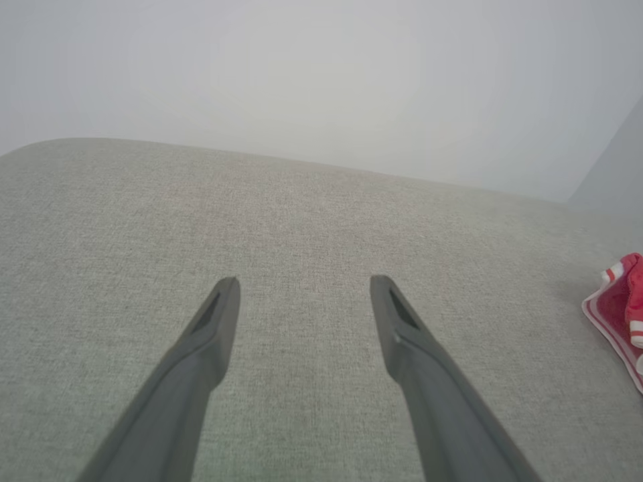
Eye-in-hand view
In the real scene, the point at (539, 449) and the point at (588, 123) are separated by 68.3 cm, point to point.
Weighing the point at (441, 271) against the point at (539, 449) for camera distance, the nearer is the point at (539, 449).
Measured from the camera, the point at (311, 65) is 53.2 cm away.
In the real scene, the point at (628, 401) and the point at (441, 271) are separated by 14.4 cm, point to point.
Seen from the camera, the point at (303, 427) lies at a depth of 17.0 cm.
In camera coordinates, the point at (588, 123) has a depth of 62.7 cm.
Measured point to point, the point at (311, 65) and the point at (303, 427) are 53.0 cm apart.
